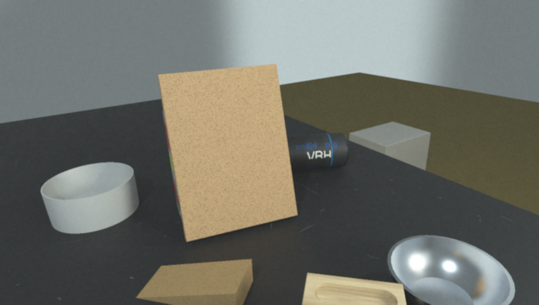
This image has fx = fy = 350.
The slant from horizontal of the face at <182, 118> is 72°.
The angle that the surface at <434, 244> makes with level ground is 74°.
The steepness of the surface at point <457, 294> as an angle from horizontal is 0°.
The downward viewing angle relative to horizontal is 22°.
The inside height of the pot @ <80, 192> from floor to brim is 4 centimetres.
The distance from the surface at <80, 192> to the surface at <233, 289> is 31 centimetres.
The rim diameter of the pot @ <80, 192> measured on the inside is 10 centimetres.
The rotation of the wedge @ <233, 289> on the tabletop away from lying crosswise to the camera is 14°.
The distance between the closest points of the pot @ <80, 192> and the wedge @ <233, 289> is 11 centimetres.
